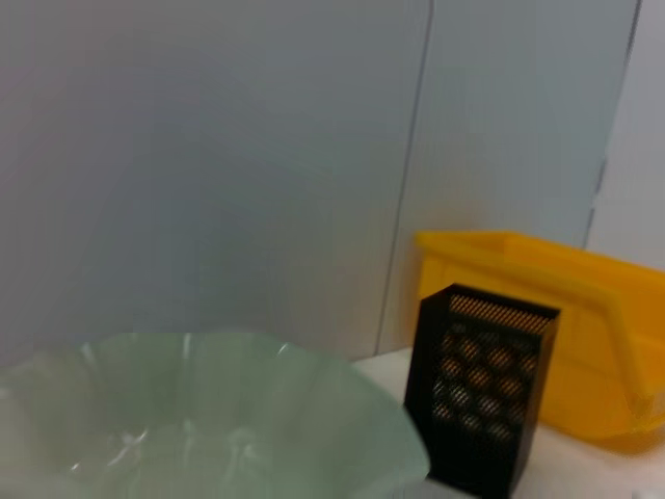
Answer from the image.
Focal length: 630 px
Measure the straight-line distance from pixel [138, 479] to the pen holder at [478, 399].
0.195 m.
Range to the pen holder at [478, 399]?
0.368 m.
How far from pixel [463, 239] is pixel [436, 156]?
0.084 m.
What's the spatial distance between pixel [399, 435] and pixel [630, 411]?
0.193 m.
